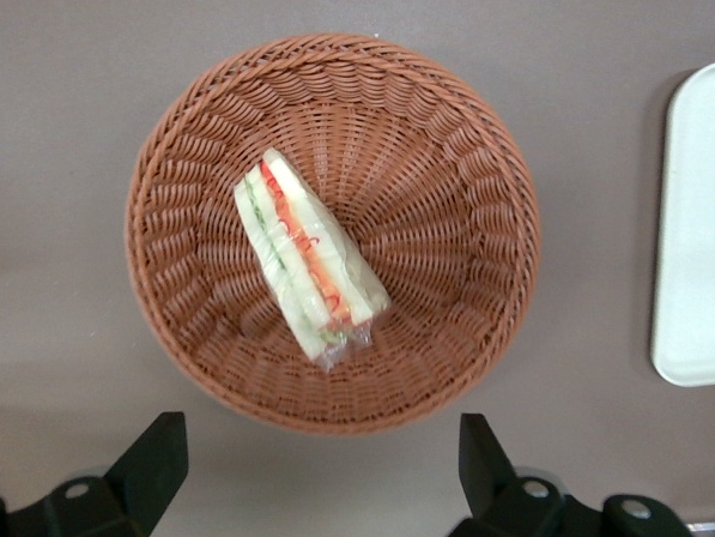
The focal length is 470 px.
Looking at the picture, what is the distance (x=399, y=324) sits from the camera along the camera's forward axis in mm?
388

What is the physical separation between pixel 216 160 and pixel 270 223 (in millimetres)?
82

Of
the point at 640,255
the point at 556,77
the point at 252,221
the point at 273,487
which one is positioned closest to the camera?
the point at 252,221

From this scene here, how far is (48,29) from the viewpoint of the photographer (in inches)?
13.25

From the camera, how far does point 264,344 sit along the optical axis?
394 mm

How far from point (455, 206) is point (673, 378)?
0.26m

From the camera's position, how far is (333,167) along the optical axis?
0.35m

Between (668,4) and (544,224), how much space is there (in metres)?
0.17

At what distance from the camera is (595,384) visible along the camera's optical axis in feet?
1.37

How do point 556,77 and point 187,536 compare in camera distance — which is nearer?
point 556,77

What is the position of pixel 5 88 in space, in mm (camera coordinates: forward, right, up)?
(349, -263, 135)

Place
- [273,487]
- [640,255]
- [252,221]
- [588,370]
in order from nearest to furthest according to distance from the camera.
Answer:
1. [252,221]
2. [640,255]
3. [588,370]
4. [273,487]

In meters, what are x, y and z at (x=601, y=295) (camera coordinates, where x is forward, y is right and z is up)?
(0.392, 0.208, -0.023)

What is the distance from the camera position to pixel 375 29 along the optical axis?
0.33 metres

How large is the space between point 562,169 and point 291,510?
1.334 ft

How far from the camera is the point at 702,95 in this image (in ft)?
1.12

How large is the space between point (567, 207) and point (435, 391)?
180mm

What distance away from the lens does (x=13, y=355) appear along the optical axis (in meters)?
0.42

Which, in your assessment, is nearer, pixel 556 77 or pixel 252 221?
pixel 252 221

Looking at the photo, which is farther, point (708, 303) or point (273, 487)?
point (273, 487)

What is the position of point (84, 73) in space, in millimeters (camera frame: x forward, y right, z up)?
(345, -203, 145)

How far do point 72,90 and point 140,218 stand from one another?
122mm

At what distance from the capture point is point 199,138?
1.054 ft
